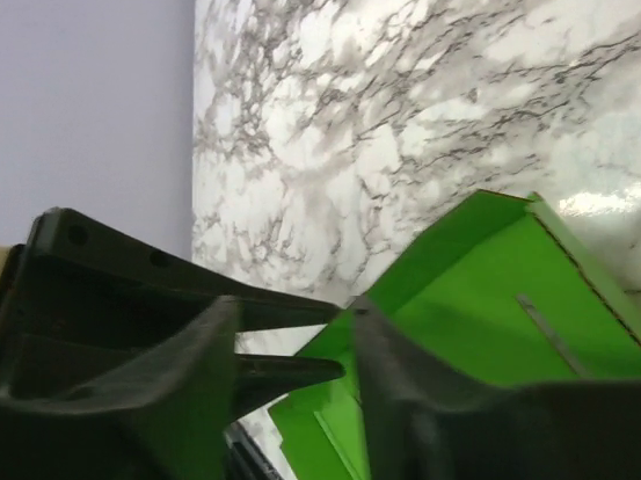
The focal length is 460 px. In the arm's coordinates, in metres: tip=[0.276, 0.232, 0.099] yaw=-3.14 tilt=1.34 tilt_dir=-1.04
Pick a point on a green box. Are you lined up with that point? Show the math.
Green box: at (501, 247)
Spot straight below the gripper: (445, 304)
Gap right in the picture ≈ 0.026 m
Gap up in the picture ≈ 0.019 m
Picture right, in the arm's axes = (cos(yaw), sin(yaw)) = (cos(-3.14), sin(-3.14)) = (-1.000, -0.002)
Picture up, in the arm's axes = (-sin(yaw), cos(yaw)) = (0.002, -1.000)
Move = gap right × picture right + gap up × picture up = 0.026 × (-1.000, -0.002) + 0.019 × (0.002, -1.000) = (-0.026, -0.019) m
Target = tip + move = (0.276, 0.232) + (-0.026, -0.019) = (0.250, 0.213) m
Length of the move = √((-0.026)² + (-0.019)²) = 0.032 m
Lined up (within 0.02 m)? 0.032 ≥ 0.02, so no
